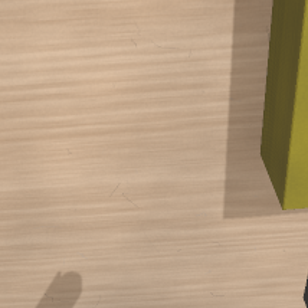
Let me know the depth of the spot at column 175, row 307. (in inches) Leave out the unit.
12.1
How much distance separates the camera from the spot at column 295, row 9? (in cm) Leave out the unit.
21.3
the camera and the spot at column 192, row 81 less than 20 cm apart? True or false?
False
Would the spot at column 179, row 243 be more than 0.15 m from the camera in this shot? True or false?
True
